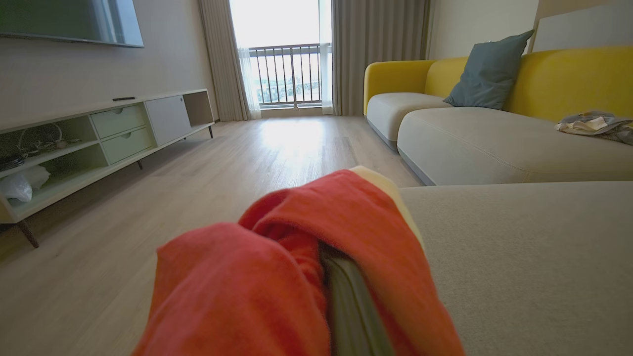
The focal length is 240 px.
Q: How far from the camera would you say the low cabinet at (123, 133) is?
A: 1465mm
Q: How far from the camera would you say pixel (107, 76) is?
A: 1736mm
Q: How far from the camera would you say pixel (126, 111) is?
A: 1482mm
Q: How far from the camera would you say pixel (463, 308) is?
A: 256mm
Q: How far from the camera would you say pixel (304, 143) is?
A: 2287mm
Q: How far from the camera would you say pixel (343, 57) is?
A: 3400mm
